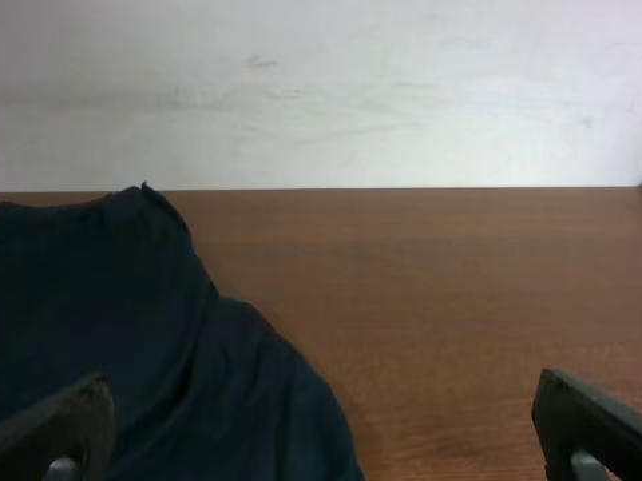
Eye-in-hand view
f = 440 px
Report fingertip-to-navy cloth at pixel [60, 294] range. No need to be exact. Tell me briefly.
=> My estimate: 14 inches.
